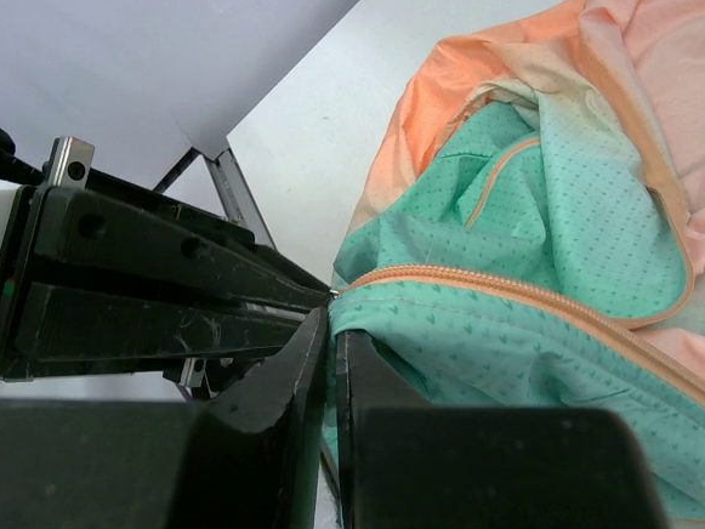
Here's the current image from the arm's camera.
Between point <195, 375> and point <505, 64>, the one more in the foreground is point <195, 375>.
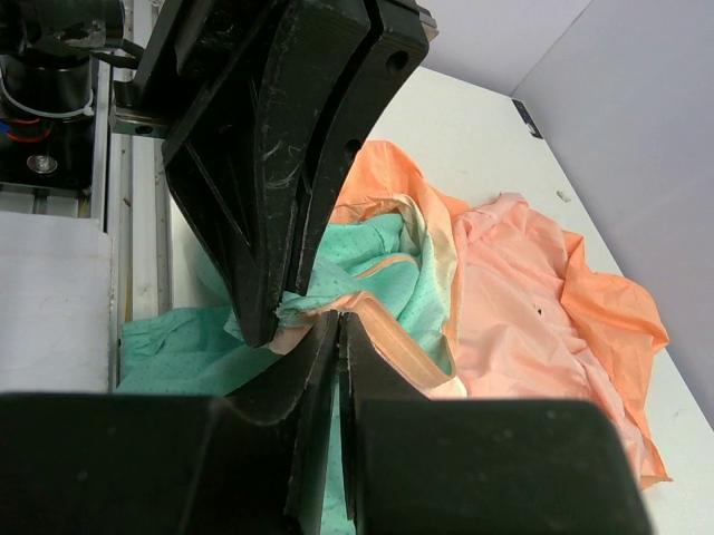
Between point <362, 356> and point <319, 87>, the one more in the foreground is point <362, 356>.
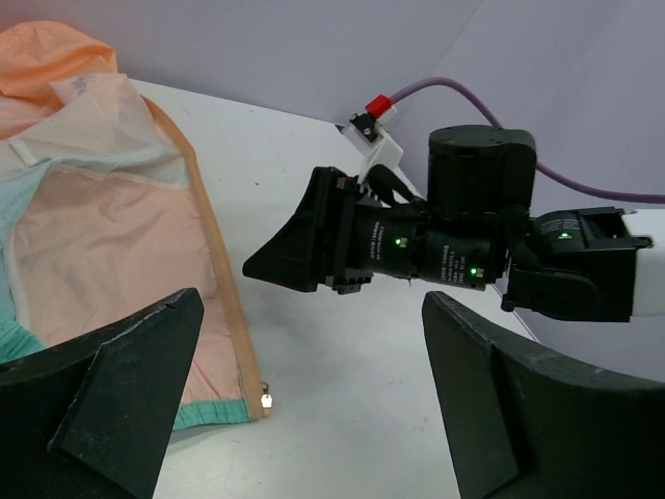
Between point <522, 483> and point <95, 326>, the one more in the foreground is point <522, 483>.
